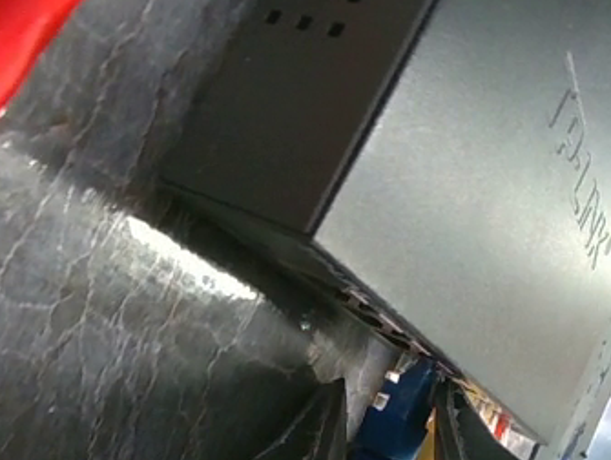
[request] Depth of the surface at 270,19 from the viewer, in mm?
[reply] I'd say 95 millimeters.
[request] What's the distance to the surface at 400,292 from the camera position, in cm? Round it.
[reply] Around 10 centimeters.
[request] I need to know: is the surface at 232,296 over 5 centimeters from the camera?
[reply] Yep.
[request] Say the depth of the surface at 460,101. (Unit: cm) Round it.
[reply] Around 9 centimeters.
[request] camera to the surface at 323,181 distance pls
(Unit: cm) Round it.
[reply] Estimated at 8 centimeters.
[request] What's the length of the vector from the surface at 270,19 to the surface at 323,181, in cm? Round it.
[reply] About 3 centimeters apart.
